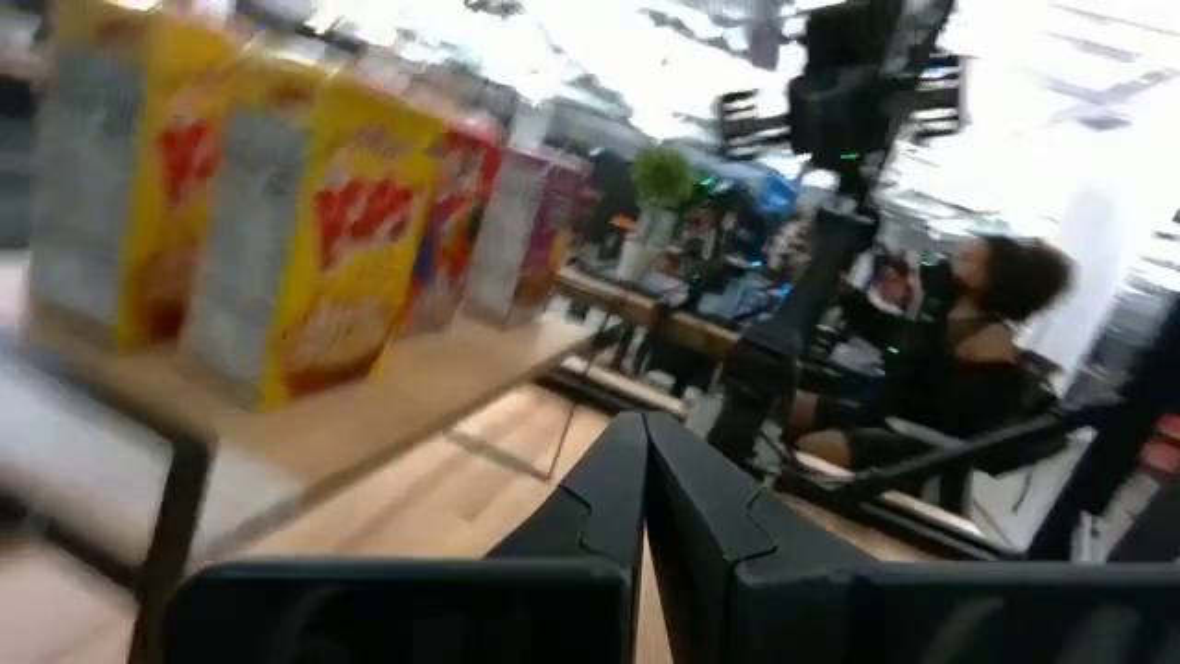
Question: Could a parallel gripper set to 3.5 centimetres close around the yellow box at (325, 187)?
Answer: no

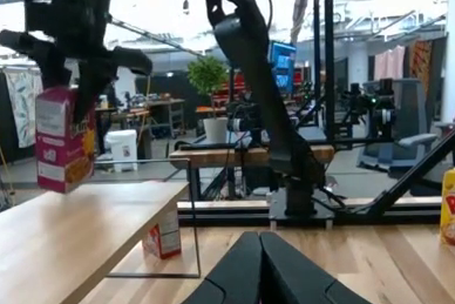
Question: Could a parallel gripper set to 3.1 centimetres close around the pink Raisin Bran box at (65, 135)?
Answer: no

